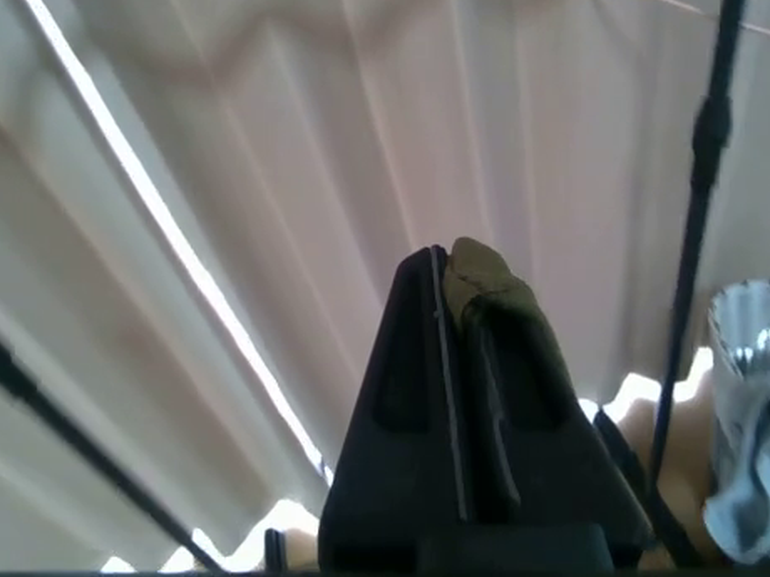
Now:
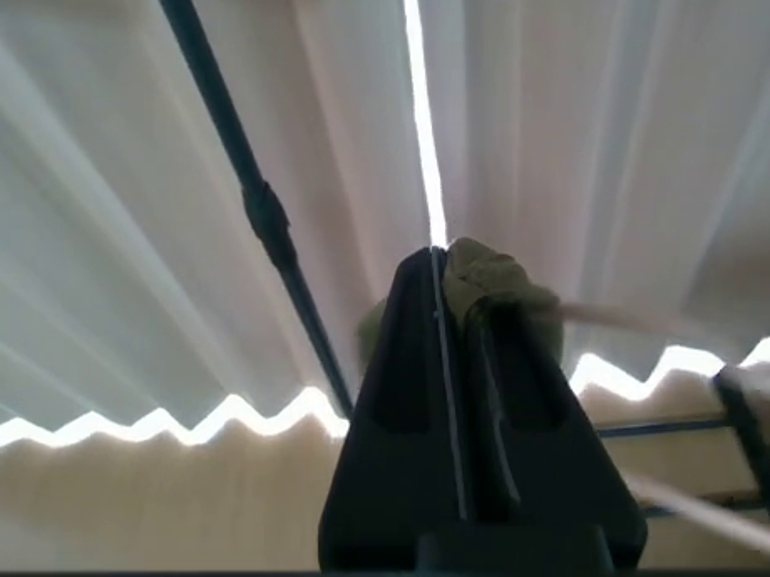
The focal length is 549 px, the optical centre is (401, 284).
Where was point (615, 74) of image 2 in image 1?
[335, 160]
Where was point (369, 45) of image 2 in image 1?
[96, 176]
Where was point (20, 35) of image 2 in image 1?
out of view
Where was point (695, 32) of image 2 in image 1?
[403, 113]
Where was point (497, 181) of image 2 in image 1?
[286, 274]
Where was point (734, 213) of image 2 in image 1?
[521, 260]
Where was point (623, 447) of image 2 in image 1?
hidden
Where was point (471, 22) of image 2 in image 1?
[181, 139]
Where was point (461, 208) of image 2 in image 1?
[252, 306]
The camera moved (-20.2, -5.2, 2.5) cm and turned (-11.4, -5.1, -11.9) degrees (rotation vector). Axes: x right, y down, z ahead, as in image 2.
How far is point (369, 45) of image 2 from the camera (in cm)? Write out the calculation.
Match in image 1: (96, 176)
Lens distortion: small
Without the rotation = (96, 176) rotated by (11.4, 5.1, 11.9) degrees = (178, 5)
Shift in x = 178 - 369 = -191 px
Pixels from centre = 178 - 401 = -223 px
Depth = (focal length * move right - pixels from centre * move ahead) / shift = (549 * (-20.2) - (-223) * 2.5) / (-191) = (-11089.8 - (-557.5)) / (-191) = -10532.3 / (-191) = 55.1 cm
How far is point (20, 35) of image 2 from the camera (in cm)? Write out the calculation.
Match in image 1: out of view, so can't triangulate
Depth by eye ~ 51.5 cm
